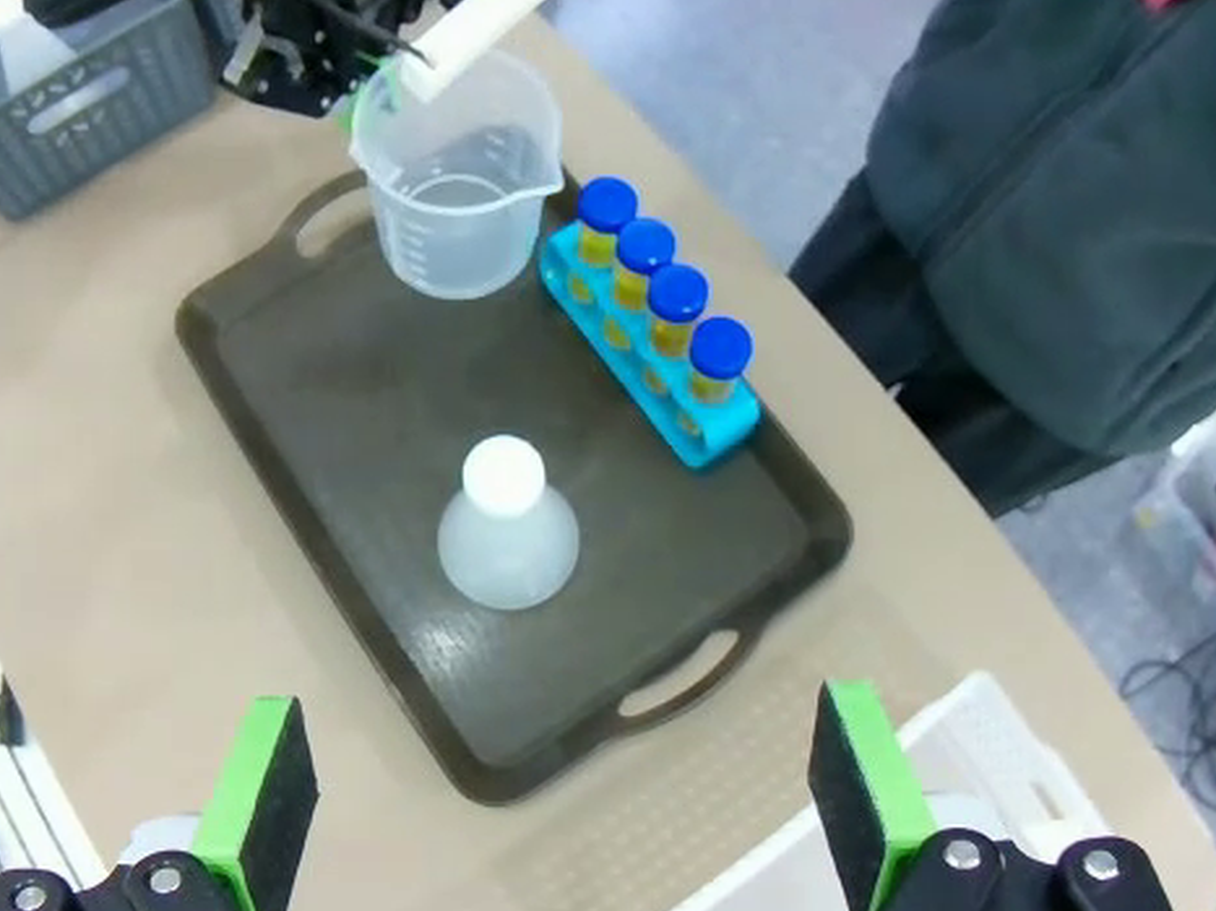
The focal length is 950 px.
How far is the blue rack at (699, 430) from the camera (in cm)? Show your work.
True span ≈ 17.3 cm
Opposite edges: (559, 233), (733, 446)
Span in the image = √((733 − 559)² + (446 − 233)²) = 275 px
Distance from the camera = focal length × true span ÷ span in the image = 950 × 17.3 ÷ 275 = 59.8 cm
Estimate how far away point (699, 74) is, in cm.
185.4
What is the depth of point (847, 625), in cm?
56.4
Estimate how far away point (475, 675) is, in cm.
54.6
